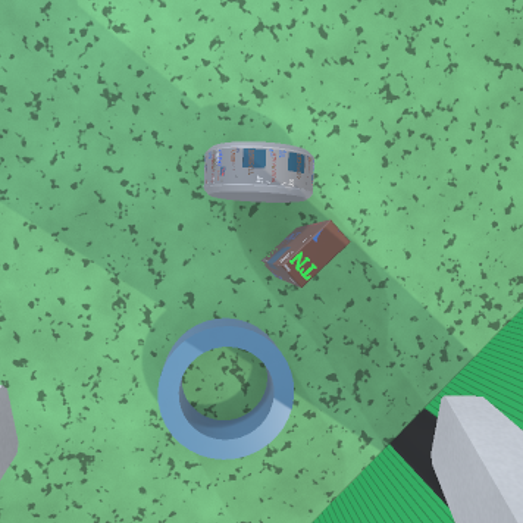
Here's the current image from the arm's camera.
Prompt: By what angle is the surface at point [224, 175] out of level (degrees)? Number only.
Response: 42

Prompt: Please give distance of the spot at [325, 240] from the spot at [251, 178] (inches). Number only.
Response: 3.0

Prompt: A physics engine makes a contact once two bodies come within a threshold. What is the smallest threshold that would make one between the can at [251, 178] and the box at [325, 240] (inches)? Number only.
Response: 0.8

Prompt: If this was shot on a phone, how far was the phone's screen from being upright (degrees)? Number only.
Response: 84

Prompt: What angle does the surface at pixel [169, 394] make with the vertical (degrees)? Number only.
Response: 90

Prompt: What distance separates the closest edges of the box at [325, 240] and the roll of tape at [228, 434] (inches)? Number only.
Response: 1.8

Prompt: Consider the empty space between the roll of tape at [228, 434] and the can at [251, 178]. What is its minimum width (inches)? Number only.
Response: 4.0

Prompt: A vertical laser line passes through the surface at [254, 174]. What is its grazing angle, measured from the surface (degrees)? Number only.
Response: 81

